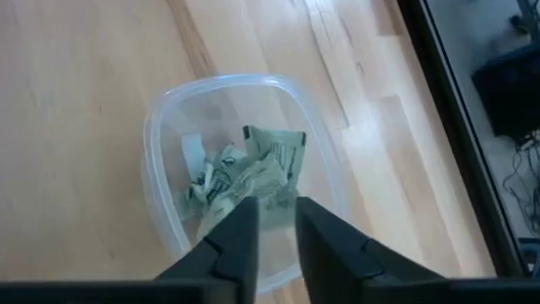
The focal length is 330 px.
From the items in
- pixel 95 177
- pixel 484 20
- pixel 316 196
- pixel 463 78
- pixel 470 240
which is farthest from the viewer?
pixel 484 20

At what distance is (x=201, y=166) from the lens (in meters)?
0.177

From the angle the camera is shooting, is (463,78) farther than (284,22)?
Yes

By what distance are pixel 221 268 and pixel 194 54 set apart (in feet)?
0.520

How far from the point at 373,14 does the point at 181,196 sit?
0.797 ft

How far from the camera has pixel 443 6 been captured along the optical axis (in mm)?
2312

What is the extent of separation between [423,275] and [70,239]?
0.457 ft

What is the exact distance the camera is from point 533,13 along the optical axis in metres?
2.564

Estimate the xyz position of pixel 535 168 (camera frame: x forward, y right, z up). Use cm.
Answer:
(245.1, 188.8, -11.8)

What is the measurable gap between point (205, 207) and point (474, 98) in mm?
2492

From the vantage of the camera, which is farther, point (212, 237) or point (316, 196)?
point (316, 196)

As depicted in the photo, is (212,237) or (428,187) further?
(428,187)

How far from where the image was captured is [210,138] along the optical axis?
7.31 inches

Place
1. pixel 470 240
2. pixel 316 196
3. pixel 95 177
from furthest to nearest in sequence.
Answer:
pixel 470 240
pixel 316 196
pixel 95 177

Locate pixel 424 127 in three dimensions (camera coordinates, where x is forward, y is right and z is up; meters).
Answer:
(0.308, 0.140, 0.022)

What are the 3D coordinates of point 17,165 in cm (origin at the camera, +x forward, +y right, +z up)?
(13.4, -10.7, -0.6)

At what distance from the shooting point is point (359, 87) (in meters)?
0.271

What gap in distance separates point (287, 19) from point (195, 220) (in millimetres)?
160

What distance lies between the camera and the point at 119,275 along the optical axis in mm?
146

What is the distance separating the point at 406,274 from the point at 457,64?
253.3cm

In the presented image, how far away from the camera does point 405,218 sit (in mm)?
264

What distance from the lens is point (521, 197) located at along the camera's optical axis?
223.9cm

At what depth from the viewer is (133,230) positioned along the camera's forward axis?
6.05 inches
